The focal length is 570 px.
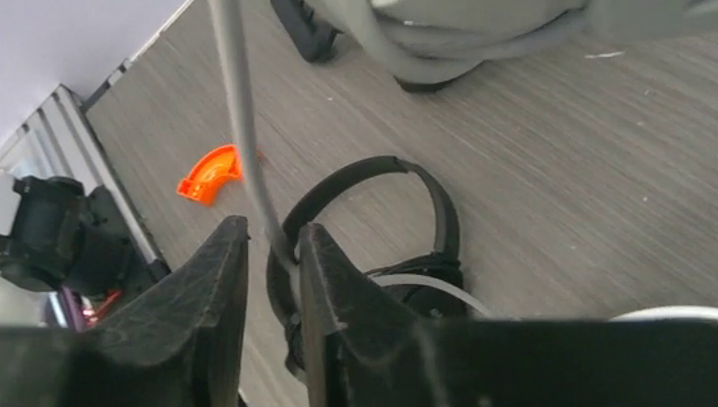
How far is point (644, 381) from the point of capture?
0.117 ft

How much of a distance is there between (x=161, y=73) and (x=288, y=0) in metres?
0.185

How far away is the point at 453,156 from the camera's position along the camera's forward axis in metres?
0.452

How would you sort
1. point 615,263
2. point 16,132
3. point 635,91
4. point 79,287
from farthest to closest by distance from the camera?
1. point 16,132
2. point 79,287
3. point 635,91
4. point 615,263

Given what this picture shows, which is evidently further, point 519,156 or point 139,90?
point 139,90

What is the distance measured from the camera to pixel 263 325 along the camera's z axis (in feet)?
1.520

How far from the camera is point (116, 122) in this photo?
63.7cm

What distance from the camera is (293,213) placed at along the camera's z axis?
1.532 ft

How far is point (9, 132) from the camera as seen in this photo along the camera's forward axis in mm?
709

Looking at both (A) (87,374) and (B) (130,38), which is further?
(B) (130,38)

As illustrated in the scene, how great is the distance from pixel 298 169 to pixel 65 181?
20.2cm

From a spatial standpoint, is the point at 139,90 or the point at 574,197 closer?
the point at 574,197

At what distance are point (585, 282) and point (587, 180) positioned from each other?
7.0cm

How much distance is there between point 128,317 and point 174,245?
18.62 inches

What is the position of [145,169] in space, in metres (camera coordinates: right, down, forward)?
(-0.229, -0.036, 0.587)

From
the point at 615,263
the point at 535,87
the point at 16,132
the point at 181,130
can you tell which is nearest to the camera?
the point at 615,263

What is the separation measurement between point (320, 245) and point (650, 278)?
309 millimetres

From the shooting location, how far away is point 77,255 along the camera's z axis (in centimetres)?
47.4

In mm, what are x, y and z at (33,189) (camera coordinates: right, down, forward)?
(-262, -10, 429)

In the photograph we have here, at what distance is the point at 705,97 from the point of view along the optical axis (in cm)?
39.7

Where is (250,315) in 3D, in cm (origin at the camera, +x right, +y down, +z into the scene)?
(-9.1, 9.2, 47.1)

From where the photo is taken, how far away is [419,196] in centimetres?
45.1

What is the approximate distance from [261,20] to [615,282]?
1.377ft
